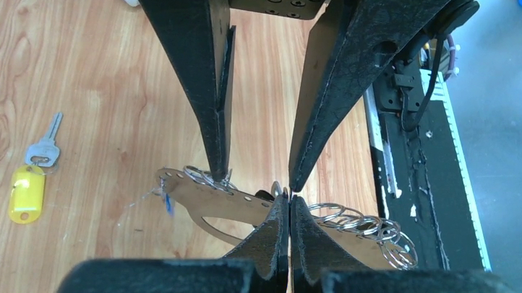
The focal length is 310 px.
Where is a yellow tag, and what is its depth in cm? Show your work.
Location: (27, 179)
Edges: (24, 223), (29, 165)
Apparent size = sqrt((29 - 24)^2 + (223 - 165)^2) = 58 px
Physical size ≈ 4.8 cm
Distance = focal length * physical size / apparent size = 310 * 4.8 / 58 = 25.7 cm
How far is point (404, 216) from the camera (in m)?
0.35
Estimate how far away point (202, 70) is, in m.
0.10
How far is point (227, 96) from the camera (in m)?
0.12
